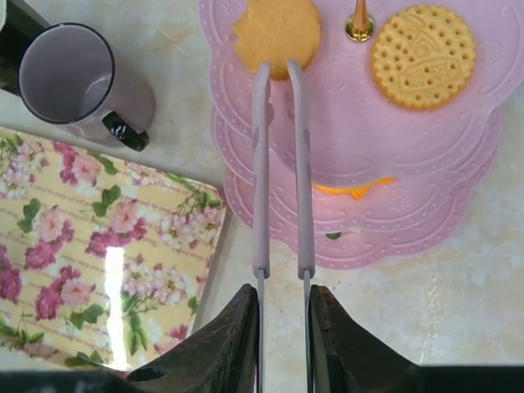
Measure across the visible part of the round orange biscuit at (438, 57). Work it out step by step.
Actual size ≈ 4.6 cm
Edges: (371, 57), (476, 57)
Size in pixels = 476 − 371 = 105 px
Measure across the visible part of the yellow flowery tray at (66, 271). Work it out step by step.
Actual size ≈ 21.3 cm
Edges: (40, 357), (101, 154)
Size in pixels = √((101 − 40)² + (357 − 154)²) = 212 px
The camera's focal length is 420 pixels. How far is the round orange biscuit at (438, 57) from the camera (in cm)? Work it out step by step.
Distance from the camera = focal length × actual size ÷ size in pixels = 420 × 4.6 ÷ 105 = 18.4 cm
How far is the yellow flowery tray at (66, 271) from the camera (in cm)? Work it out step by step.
Distance from the camera = focal length × actual size ÷ size in pixels = 420 × 21.3 ÷ 212 = 42.2 cm
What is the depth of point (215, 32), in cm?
20.1
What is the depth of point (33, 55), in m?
0.36
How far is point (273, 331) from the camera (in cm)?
40.1
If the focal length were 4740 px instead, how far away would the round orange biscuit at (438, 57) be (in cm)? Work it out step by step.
Distance from the camera = focal length × actual size ÷ size in pixels = 4740 × 4.6 ÷ 105 = 207.7 cm
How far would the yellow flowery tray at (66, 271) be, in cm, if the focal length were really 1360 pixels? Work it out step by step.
Distance from the camera = focal length × actual size ÷ size in pixels = 1360 × 21.3 ÷ 212 = 136.6 cm
